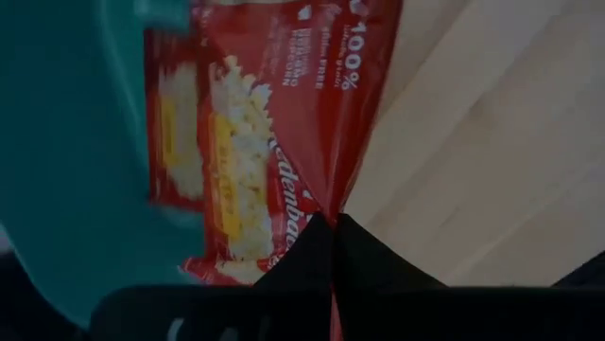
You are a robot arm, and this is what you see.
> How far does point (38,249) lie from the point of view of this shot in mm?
About 201 mm from the camera.
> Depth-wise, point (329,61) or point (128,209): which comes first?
point (329,61)
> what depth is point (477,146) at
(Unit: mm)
Around 223 mm.
